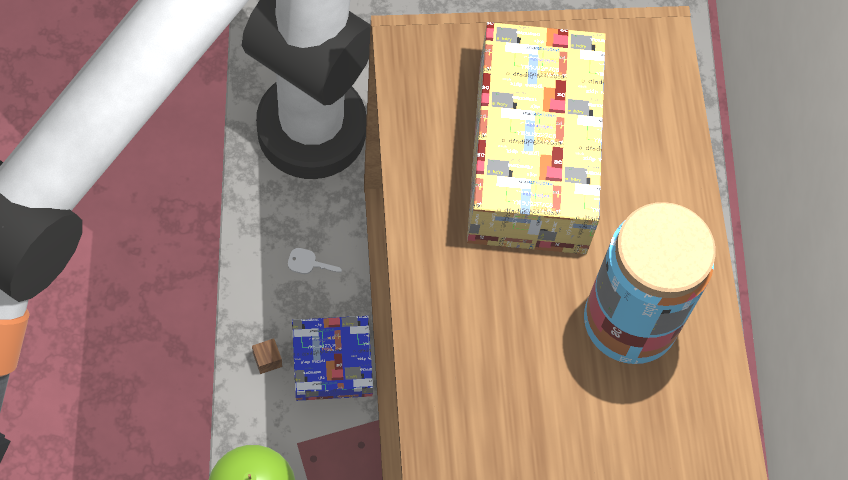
Prompt: Which is closer to where the photo was taken from, the spot at (54, 82) or the box near (332, 358)?
Response: The box near (332, 358)

Prompt: how far is the jar near (649, 282) from the key near (307, 262) in real life
Response: Approximately 0.57 metres

Prompt: What is the distance between the camera and the spot at (371, 240)?
Response: Approximately 1.57 metres

Prompt: Who's farther from the camera here, the jar near (649, 282) or the cube near (267, 356)?
Response: The cube

Prompt: As seen in the photo, which lies farther from the camera: the key near (307, 262) or the spot at (558, 55)?
Response: The key near (307, 262)

Prompt: Depth estimate for the spot at (343, 359), please.
Response: Approximately 1.49 metres

Prompt: Tell me how far it is between the box near (332, 358) and the cube near (267, 356).
Response: Approximately 0.06 metres

Prompt: How far away does the spot at (737, 18) sit from the point where this was shot?
Response: Approximately 2.33 metres

